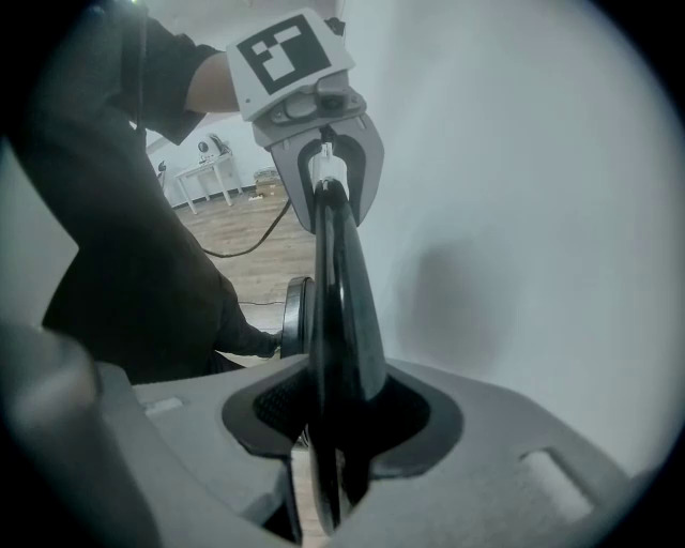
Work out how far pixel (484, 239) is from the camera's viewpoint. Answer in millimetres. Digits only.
134
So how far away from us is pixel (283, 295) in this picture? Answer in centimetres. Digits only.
132.0
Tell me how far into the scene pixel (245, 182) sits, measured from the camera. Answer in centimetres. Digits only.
316.2
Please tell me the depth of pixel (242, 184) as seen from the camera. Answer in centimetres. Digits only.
318.3
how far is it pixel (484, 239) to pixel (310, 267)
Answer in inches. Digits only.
59.1
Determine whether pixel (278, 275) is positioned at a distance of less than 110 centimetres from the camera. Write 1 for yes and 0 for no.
0
